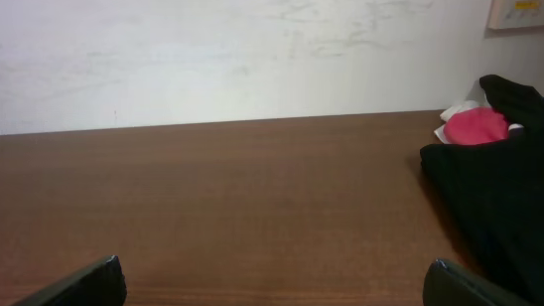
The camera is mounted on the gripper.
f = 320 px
> Looking at this photo, what's the depth of the surface at (407, 64)?
a. 0.394 meters b. 0.577 meters
b
> Estimate the camera's range to the surface at (277, 29).
a. 1.085 meters b. 0.559 meters
b
> What is the Euclidean distance between the surface at (277, 29) and the surface at (473, 107)?
a. 0.364 meters b. 0.641 meters
a
> How far is the surface at (465, 74) from me, looking through this camera?
a. 0.333 meters b. 1.013 meters c. 0.581 meters
c
> what depth is the surface at (473, 107) at
a. 0.266 meters b. 0.549 meters
b
> Tell me the distance between the camera and the surface at (487, 98).
a. 0.532 meters b. 1.068 meters c. 0.754 meters d. 0.376 meters
a
> Tell me the distance between the camera and the surface at (198, 142).
a. 0.572 meters b. 0.184 meters c. 0.324 meters
a
> How far off is the surface at (358, 153) from whoever took this picture?
a. 2.209 meters b. 0.493 meters c. 1.043 meters
b
